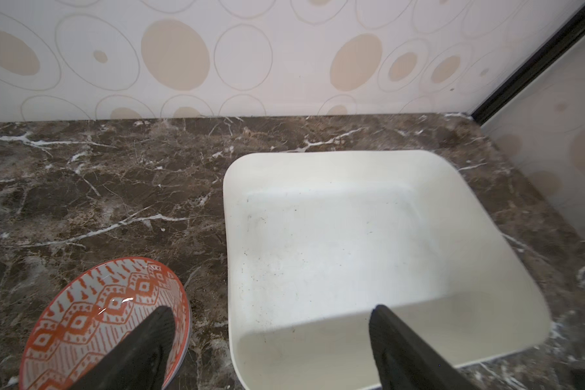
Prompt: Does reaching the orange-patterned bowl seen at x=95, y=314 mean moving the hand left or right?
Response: Easy: left.

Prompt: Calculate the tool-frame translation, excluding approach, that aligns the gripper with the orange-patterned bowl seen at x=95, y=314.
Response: The gripper should go 16.8 cm left and 10.5 cm down.

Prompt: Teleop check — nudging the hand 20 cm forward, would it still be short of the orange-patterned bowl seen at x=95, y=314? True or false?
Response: False.

